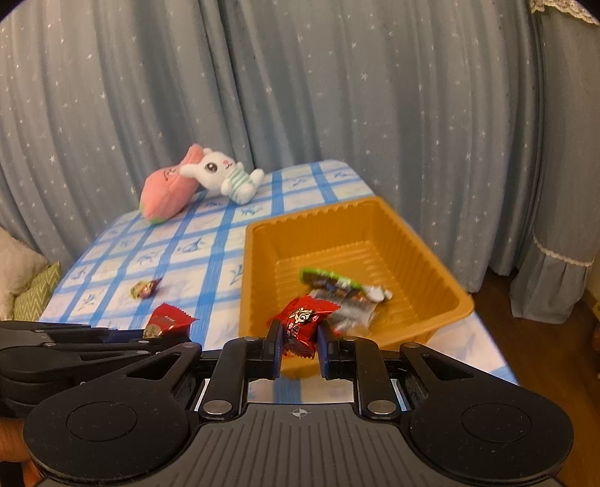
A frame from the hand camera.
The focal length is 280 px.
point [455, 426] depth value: 0.05m
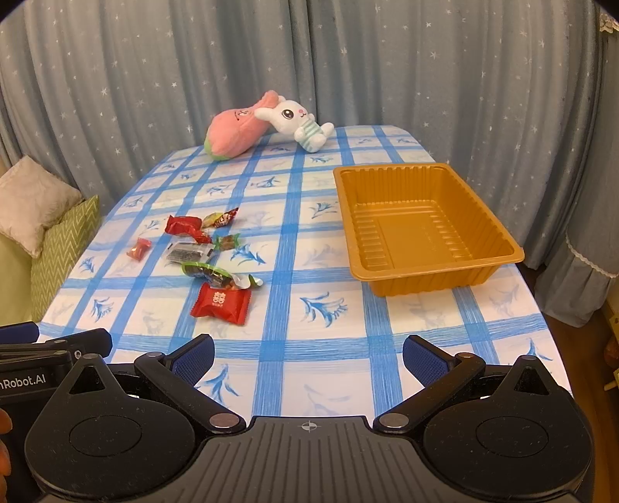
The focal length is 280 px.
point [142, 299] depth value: 0.37m
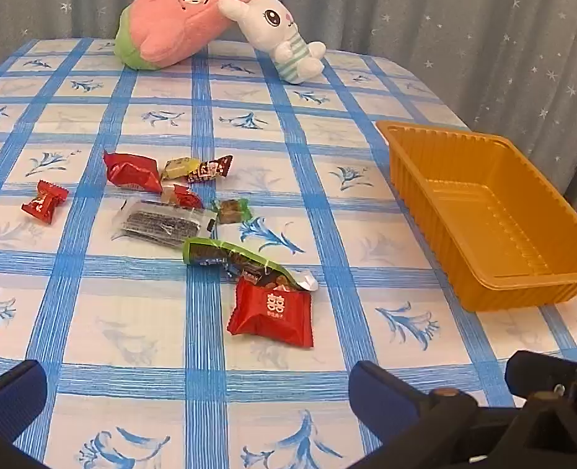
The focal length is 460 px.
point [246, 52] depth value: 0.83m
